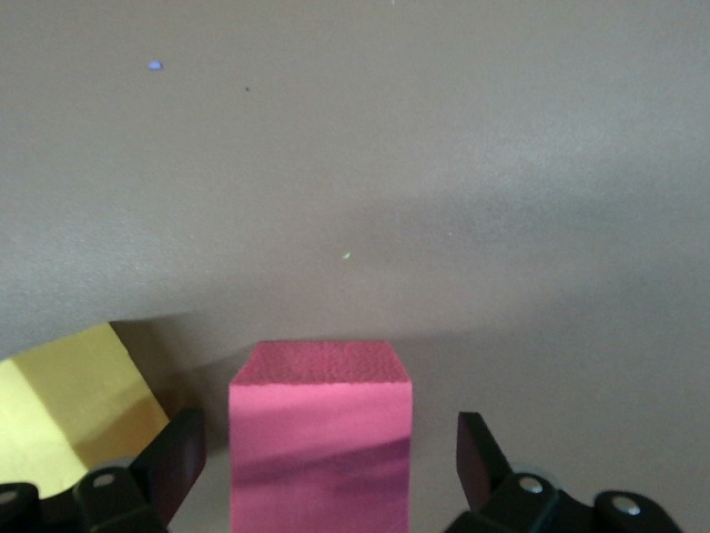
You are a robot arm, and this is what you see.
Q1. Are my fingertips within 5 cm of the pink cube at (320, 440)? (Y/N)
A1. Y

